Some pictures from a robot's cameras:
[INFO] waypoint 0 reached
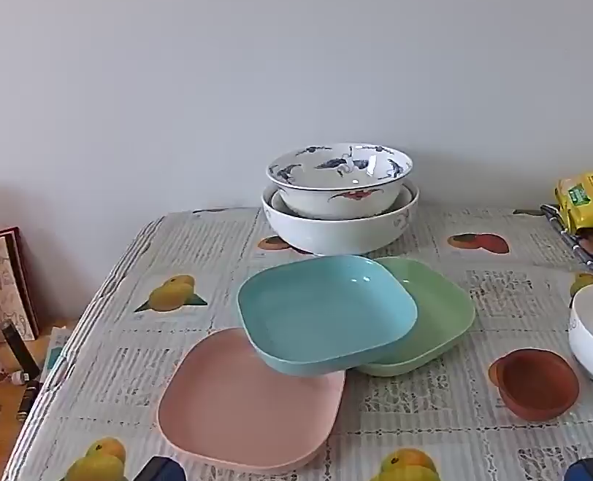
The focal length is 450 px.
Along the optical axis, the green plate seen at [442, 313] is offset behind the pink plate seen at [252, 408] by 7 centimeters.
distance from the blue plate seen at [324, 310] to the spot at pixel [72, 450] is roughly 26 centimeters
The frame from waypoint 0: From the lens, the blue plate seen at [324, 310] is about 41 centimeters away.
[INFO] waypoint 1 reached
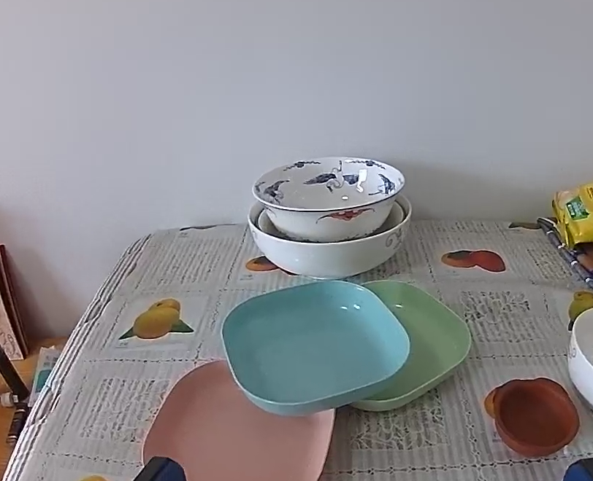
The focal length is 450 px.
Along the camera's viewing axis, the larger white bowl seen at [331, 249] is 46 centimeters out.
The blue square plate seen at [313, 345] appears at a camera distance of 38 centimeters.
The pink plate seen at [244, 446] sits 32 centimeters from the camera.
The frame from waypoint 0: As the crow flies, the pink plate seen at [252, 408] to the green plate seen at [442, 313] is 20 centimeters.
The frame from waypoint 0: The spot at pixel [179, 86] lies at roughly 64 centimeters from the camera.
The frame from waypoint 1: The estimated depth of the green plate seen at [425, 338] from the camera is 40 centimeters.
